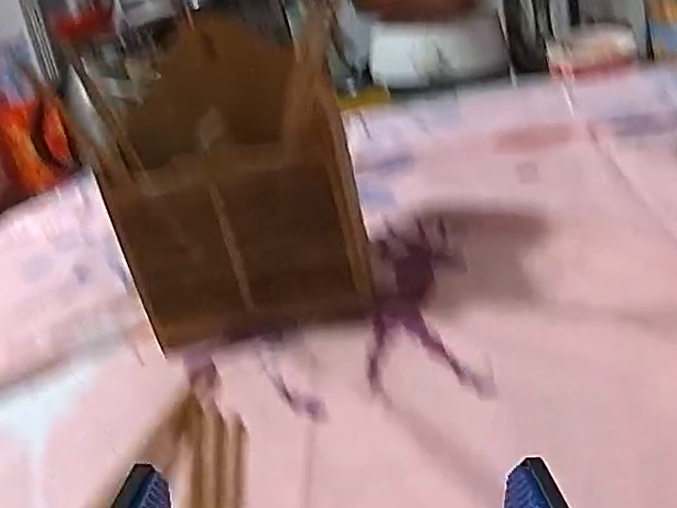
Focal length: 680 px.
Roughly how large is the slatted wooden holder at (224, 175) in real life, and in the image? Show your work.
Physical span ≈ 20.5 cm
Edge pixels: (199, 15), (250, 332)
Span in the image = √((250 - 199)² + (332 - 15)²) = 321 px
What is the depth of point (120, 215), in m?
0.397
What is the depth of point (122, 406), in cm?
38.6
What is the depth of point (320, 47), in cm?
32.8
